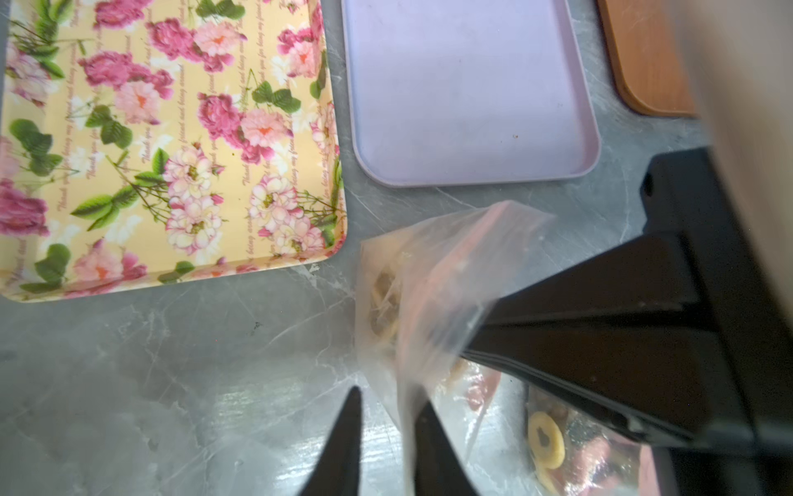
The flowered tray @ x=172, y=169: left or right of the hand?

left

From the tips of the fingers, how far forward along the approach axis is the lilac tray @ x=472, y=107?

roughly 211 millimetres

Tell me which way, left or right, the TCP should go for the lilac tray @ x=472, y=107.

right

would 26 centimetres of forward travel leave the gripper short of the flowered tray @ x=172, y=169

no

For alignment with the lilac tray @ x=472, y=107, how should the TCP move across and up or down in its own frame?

right 76 millimetres; up 78 millimetres

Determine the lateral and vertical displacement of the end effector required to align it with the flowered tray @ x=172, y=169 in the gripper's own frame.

left 155 millimetres; up 42 millimetres

